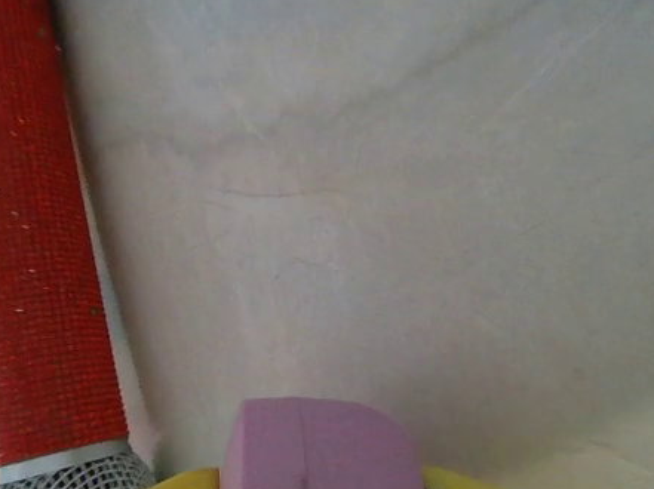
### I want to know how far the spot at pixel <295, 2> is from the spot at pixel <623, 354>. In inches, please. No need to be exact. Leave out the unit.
4

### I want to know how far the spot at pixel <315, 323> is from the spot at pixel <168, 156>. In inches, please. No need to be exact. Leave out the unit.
3

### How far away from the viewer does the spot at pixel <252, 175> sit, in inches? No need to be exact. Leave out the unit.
5

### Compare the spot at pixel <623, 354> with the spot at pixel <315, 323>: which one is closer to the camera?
spot at pixel <623, 354>

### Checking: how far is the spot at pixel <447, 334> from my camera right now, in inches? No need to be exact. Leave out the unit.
4

